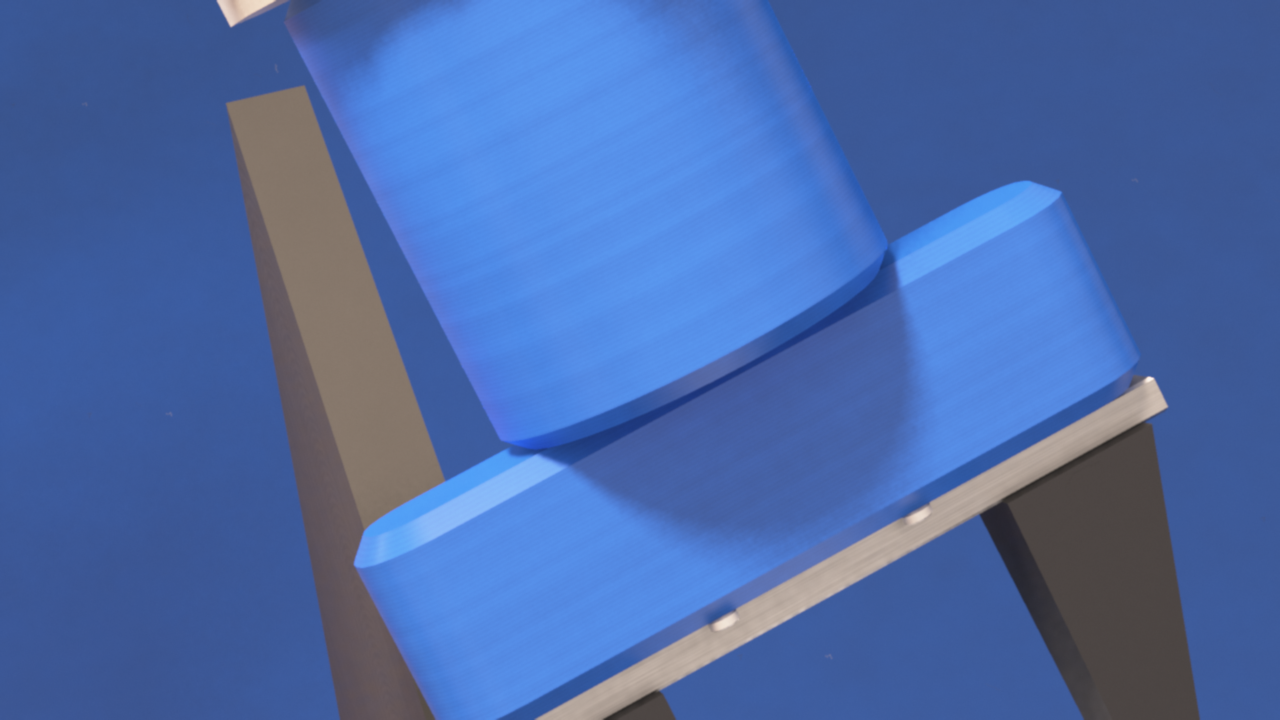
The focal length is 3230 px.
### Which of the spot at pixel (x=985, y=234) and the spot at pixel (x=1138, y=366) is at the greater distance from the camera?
Farther: the spot at pixel (x=1138, y=366)

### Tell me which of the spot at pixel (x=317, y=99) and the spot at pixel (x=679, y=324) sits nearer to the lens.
The spot at pixel (x=679, y=324) is nearer.

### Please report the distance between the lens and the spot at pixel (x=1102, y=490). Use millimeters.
498 mm.

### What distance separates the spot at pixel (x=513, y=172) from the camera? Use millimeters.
Its depth is about 460 mm.

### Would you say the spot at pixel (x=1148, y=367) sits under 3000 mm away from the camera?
yes

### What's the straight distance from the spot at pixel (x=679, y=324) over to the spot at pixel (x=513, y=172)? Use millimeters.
Estimated: 32 mm.

